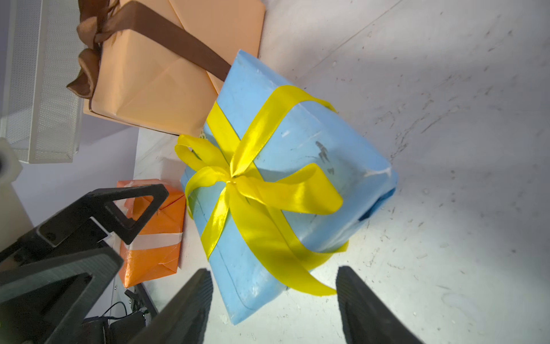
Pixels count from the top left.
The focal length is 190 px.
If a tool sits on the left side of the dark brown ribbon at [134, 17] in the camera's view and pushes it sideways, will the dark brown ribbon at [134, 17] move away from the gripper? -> no
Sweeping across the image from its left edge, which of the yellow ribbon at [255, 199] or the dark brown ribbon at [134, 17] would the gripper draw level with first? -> the dark brown ribbon
